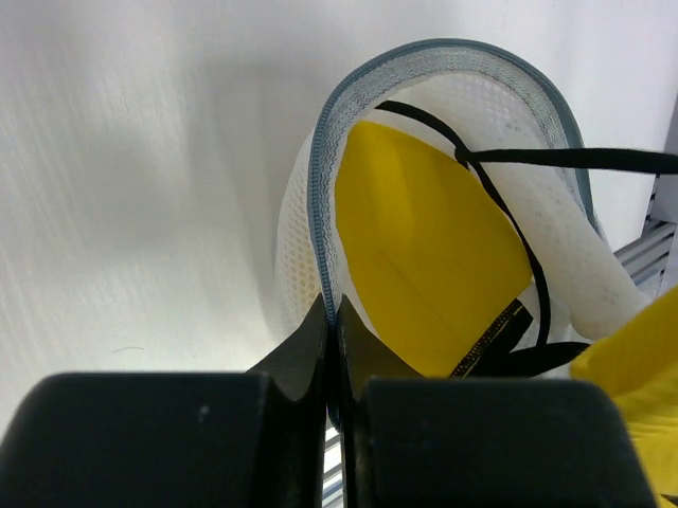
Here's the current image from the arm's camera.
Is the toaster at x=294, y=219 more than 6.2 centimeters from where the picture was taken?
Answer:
not in this picture
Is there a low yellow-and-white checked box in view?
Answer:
no
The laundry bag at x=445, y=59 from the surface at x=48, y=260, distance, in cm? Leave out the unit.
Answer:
17.3
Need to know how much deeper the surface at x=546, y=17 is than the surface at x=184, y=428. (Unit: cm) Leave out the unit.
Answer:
26.1
